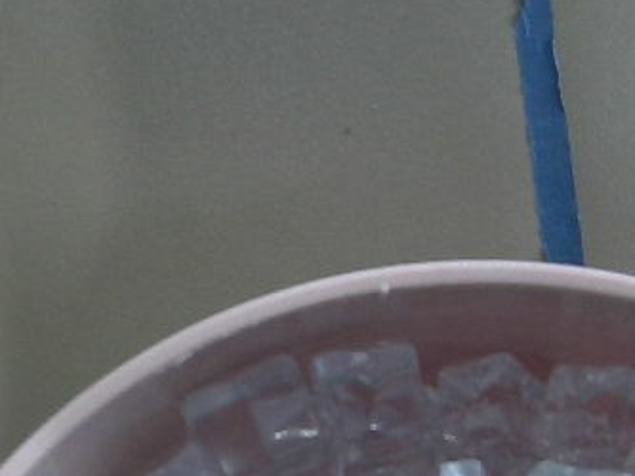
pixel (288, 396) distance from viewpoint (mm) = 175
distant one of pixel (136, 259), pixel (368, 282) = pixel (136, 259)
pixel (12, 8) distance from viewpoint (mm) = 239
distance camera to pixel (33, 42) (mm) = 238
